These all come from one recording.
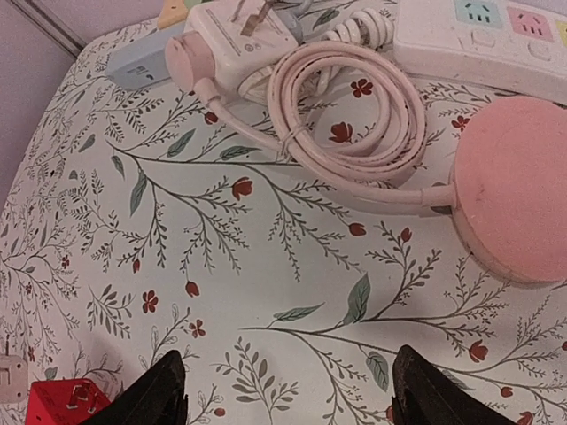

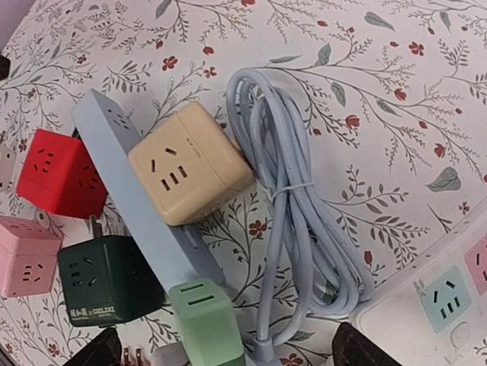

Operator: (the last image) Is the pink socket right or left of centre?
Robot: Left.
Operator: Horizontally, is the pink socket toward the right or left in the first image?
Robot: Right.
